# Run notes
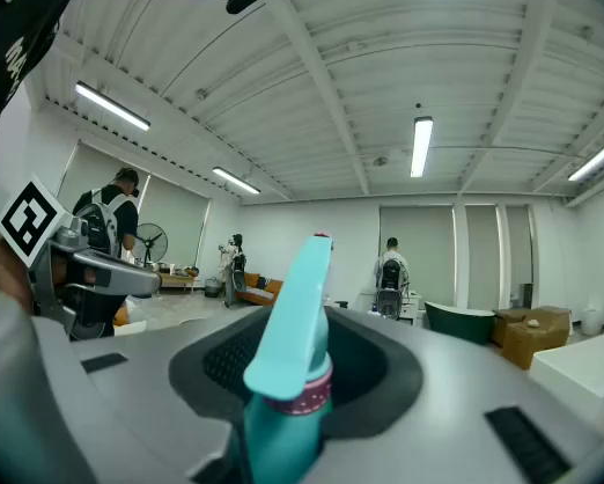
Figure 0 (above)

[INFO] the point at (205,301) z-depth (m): 3.47
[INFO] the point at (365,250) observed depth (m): 3.56
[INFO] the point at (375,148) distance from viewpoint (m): 2.24
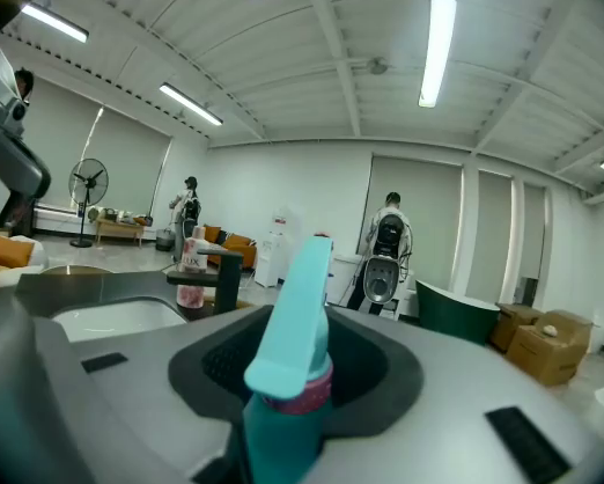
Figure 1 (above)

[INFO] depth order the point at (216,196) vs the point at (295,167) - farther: point at (216,196)
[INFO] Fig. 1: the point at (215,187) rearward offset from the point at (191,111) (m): 1.26
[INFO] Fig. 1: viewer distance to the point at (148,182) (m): 3.06
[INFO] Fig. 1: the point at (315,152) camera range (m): 2.95
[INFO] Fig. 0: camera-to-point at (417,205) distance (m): 3.18
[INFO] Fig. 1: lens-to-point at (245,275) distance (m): 3.04
